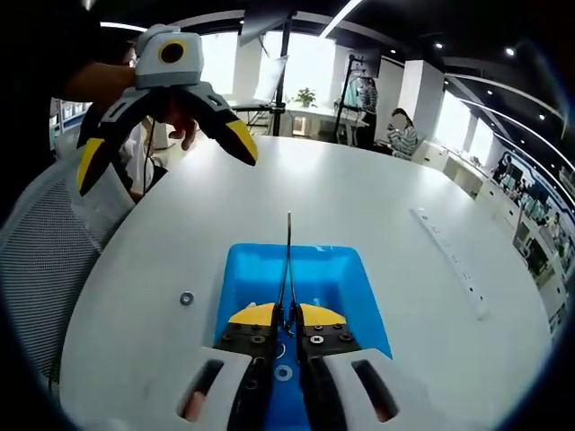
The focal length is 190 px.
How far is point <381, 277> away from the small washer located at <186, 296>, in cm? roughly 23.2cm
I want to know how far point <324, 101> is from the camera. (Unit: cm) roughly 322.9cm
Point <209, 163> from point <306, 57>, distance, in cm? roughly 381.7cm
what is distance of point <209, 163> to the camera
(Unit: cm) roughly 43.0cm
